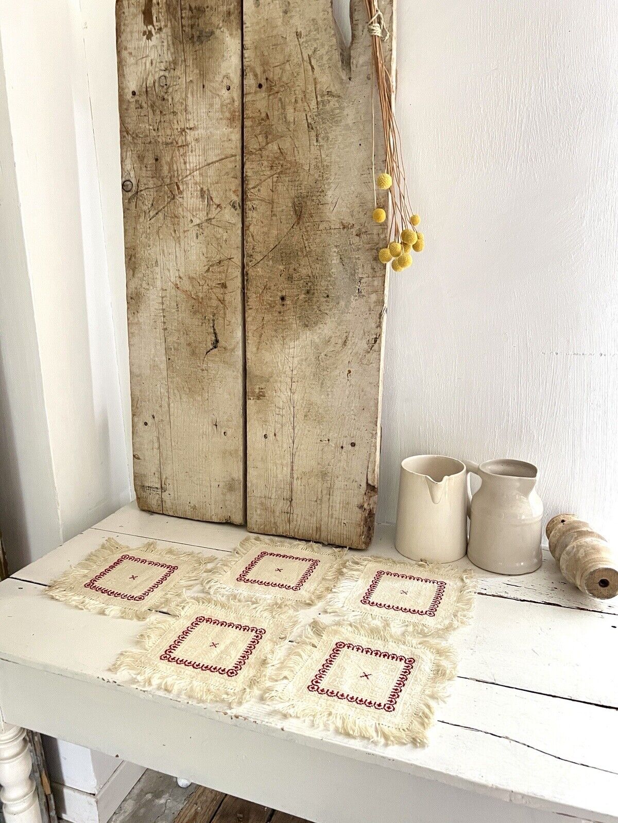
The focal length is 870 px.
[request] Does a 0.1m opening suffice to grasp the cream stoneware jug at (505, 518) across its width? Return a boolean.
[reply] true
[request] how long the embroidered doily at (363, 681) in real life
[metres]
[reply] I'd guess 0.164m.
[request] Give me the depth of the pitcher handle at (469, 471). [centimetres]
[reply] Maybe 100.3cm.
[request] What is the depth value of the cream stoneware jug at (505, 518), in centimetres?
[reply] Roughly 96.0cm.
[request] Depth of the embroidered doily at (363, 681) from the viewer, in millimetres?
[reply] I'd say 807mm.
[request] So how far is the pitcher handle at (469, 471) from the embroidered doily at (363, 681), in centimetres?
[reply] 30.0cm or so.
